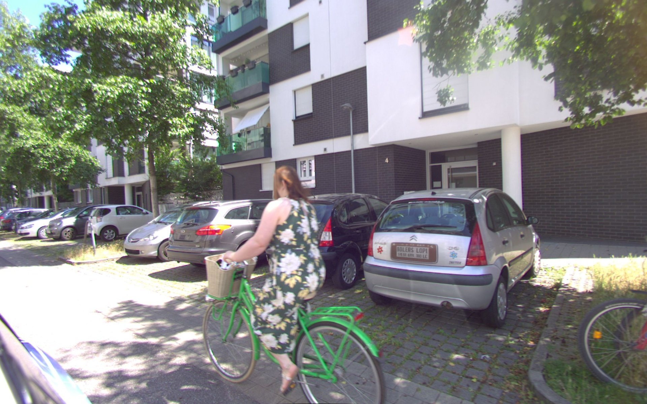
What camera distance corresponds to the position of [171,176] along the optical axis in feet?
76.7

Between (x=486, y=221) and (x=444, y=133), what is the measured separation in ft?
22.5

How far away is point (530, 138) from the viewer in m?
10.1

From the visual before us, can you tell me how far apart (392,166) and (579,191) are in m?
5.17

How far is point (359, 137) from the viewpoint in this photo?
12.2 m

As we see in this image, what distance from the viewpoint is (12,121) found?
55.7ft

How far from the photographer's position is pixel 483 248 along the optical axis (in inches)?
139

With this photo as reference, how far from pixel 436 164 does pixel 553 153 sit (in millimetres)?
4141

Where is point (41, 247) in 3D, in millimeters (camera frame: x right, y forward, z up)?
(-11364, 13792, -1869)

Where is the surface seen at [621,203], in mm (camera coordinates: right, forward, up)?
(7489, 8316, -59)

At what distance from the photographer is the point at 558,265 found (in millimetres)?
5932

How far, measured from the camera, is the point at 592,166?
8.76 meters

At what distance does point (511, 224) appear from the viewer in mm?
4301

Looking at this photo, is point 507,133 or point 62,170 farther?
point 62,170

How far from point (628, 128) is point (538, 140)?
2.00 m

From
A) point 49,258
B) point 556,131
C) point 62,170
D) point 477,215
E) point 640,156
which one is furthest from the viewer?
point 62,170

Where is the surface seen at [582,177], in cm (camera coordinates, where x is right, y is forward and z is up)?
(704, 897, 60)

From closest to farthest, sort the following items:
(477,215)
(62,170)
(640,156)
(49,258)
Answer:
(477,215), (640,156), (49,258), (62,170)

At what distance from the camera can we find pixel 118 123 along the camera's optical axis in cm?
1021

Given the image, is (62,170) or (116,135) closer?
(116,135)

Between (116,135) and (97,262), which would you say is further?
(116,135)

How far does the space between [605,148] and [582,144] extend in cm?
55

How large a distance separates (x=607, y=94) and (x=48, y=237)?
64.7ft
